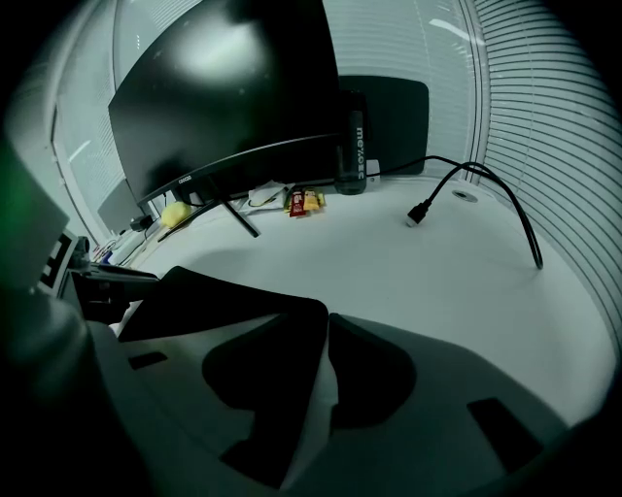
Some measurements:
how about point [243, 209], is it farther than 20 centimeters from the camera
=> Yes
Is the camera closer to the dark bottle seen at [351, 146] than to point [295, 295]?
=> No
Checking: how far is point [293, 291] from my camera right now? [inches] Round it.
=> 6 inches
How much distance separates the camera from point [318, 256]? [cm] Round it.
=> 18 centimeters
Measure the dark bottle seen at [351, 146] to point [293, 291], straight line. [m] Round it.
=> 0.27 meters
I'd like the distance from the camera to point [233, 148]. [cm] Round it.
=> 19 centimeters
